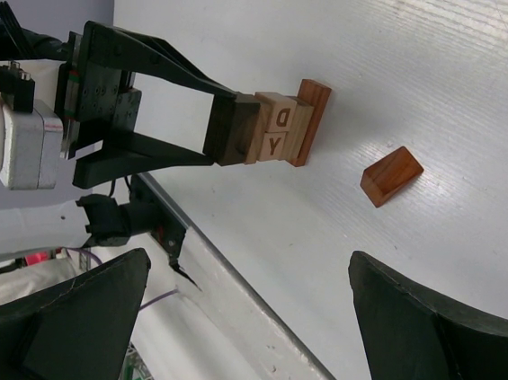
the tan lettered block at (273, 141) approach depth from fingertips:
0.195 meters
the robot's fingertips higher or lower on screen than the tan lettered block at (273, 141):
lower
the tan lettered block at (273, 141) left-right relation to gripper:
right
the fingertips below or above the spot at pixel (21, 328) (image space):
above
